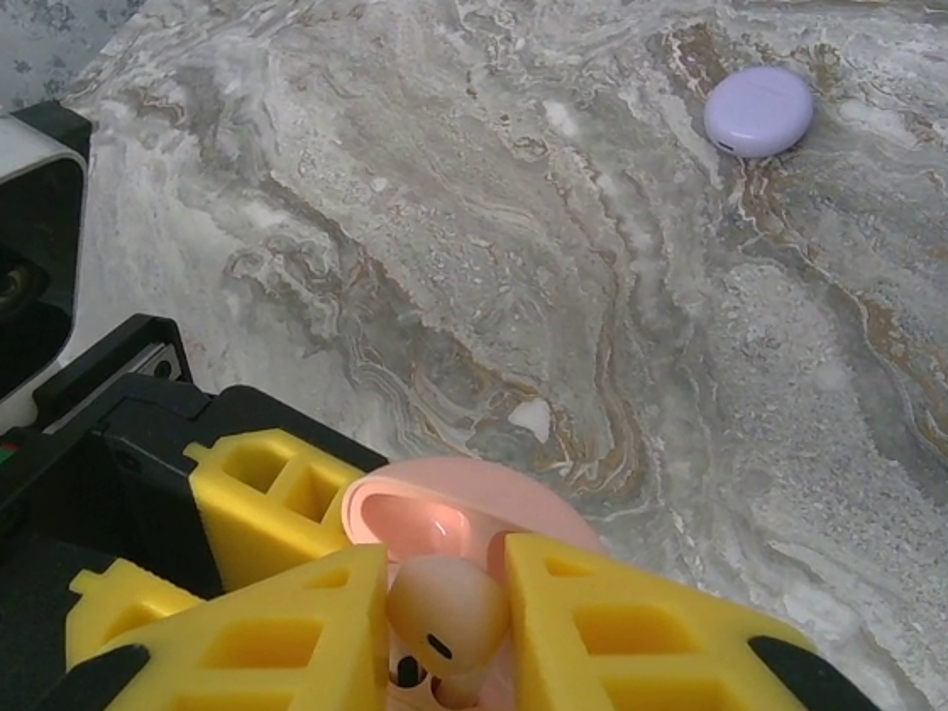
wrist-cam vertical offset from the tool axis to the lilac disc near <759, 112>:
Up by 27 millimetres
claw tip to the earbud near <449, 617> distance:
10 millimetres
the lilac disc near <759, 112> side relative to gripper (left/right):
Right
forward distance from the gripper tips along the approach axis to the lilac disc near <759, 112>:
263 millimetres
